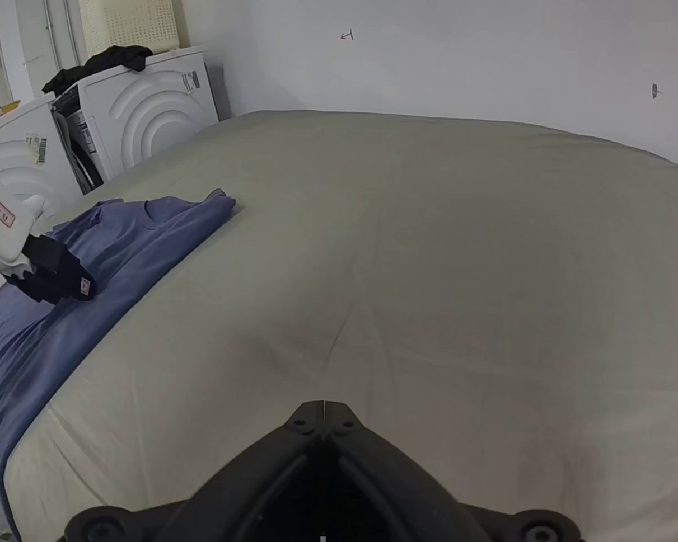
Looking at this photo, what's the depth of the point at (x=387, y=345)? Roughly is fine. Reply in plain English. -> 225 mm or so.
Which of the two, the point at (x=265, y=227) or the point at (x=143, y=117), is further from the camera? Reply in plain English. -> Looks like the point at (x=143, y=117).
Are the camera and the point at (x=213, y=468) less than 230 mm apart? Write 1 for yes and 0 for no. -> 1
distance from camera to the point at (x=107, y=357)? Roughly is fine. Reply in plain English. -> That's 235 mm.
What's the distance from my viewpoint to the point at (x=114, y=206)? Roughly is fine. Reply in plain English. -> That's 487 mm.
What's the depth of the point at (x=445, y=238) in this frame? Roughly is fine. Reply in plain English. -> It's about 316 mm away.
